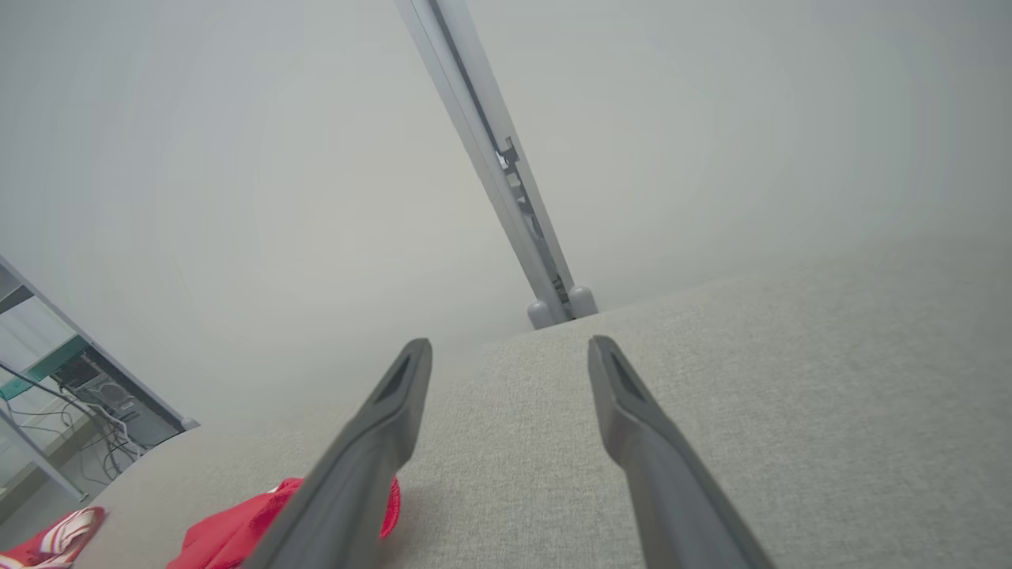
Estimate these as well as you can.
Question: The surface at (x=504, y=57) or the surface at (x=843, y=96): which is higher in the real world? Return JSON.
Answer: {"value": "surface at (x=504, y=57)"}

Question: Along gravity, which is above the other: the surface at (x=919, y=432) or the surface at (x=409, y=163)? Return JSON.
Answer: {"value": "surface at (x=409, y=163)"}

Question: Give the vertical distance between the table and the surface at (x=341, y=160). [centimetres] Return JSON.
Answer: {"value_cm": 22.9}

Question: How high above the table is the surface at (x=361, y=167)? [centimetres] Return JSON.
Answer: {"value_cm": 20.7}

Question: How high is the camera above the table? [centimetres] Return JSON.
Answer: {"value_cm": 19.2}

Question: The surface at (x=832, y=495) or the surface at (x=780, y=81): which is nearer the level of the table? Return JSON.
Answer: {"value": "surface at (x=832, y=495)"}

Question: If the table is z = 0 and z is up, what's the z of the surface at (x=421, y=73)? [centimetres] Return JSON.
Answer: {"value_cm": 27.8}

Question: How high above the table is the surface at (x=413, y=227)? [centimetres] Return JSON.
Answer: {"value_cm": 9.6}

